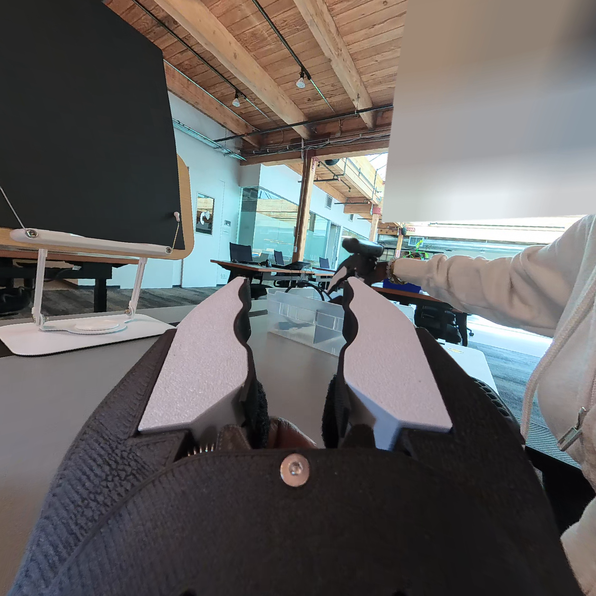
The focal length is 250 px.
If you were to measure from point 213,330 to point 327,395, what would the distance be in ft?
0.92

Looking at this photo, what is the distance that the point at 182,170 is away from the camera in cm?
55.4

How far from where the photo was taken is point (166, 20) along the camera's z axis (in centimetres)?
296.2

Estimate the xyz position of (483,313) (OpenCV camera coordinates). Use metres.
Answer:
(0.373, 0.031, 0.503)

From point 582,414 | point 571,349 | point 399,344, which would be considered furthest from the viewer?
point 571,349

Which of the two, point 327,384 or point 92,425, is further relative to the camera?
point 327,384

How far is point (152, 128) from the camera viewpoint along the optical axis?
0.50m

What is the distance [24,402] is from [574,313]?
0.58 metres

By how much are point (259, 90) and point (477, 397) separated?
4.66 meters

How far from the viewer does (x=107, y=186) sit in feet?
1.38

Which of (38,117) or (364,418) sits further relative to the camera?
(38,117)

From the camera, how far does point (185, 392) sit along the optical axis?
6.9 cm

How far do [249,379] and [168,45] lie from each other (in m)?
5.01

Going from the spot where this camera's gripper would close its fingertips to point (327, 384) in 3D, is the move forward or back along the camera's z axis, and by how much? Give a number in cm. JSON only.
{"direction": "forward", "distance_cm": 22.8}

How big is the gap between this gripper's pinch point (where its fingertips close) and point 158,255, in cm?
43.9

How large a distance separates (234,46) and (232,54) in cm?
9.4

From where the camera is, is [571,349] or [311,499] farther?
[571,349]

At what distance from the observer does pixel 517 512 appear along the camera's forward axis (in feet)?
0.15

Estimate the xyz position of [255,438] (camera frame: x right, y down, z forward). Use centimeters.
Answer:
(-2.5, 8.2, 14.6)

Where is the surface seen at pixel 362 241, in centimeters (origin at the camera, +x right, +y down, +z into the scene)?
(15.3, -13.3, 59.5)

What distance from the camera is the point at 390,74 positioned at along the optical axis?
333.9 centimetres

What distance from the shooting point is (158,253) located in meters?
0.48

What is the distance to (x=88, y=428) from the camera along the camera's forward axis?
2.38 inches

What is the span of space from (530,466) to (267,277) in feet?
9.14

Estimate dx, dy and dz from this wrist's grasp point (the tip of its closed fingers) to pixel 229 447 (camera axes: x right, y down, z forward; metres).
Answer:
(-0.015, 0.043, -0.088)

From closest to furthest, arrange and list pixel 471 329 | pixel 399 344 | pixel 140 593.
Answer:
pixel 140 593 → pixel 399 344 → pixel 471 329

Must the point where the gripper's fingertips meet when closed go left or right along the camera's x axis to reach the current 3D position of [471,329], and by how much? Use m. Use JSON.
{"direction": "right", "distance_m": 3.084}
